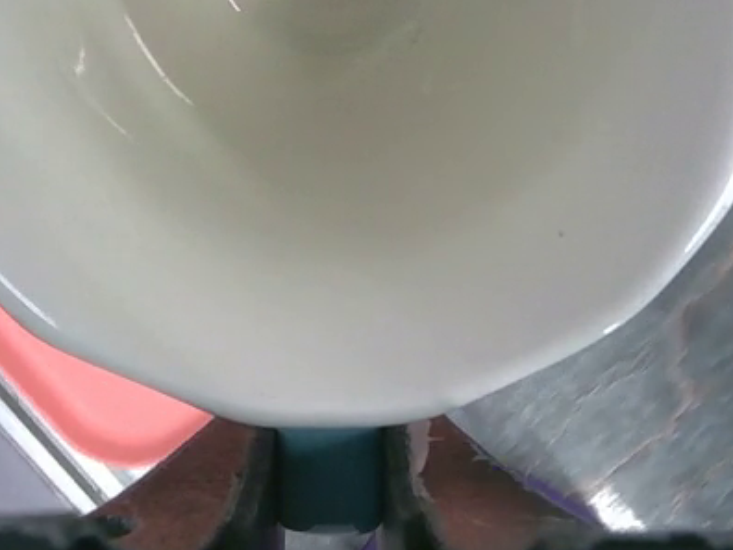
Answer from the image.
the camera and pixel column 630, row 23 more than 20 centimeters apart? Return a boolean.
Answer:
false
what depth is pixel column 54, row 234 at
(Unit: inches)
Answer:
roughly 3.3 inches
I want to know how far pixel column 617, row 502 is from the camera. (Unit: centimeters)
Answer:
roughly 35.9 centimeters
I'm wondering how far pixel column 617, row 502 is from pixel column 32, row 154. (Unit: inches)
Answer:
roughly 13.0 inches
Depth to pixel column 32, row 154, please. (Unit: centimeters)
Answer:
roughly 8.7 centimeters
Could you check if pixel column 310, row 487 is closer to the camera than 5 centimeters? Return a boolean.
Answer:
false
